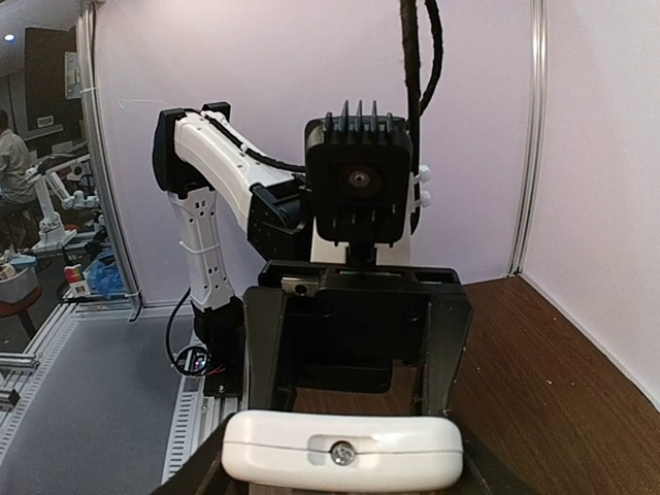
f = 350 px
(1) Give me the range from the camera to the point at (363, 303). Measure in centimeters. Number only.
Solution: 15.6
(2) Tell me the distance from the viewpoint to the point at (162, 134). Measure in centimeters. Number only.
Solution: 38.7
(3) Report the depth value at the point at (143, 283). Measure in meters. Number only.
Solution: 0.757
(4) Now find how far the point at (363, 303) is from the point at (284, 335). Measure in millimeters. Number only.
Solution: 39
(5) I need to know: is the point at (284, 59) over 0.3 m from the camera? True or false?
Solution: true
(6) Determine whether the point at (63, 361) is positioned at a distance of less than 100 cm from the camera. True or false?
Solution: true
